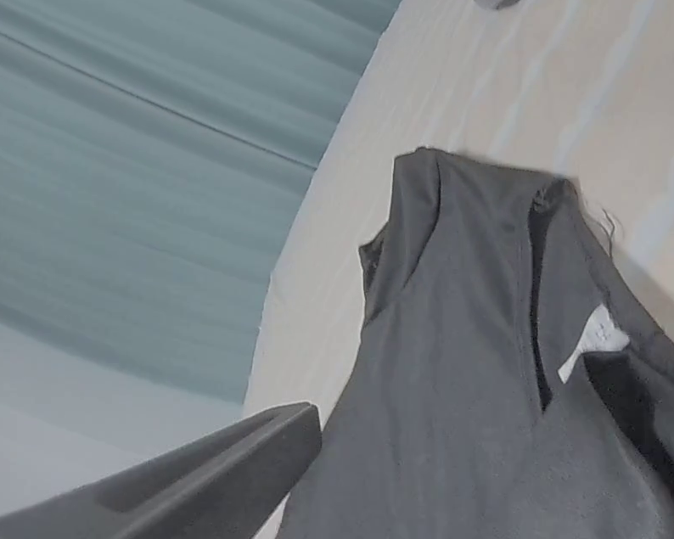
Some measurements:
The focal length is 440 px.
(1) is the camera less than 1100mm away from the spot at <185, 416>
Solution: No.
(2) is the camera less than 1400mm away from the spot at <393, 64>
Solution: Yes.
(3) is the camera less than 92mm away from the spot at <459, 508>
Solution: No.
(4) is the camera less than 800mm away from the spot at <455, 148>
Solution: Yes.
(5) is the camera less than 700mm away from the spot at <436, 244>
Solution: Yes.
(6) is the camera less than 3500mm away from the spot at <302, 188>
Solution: Yes.
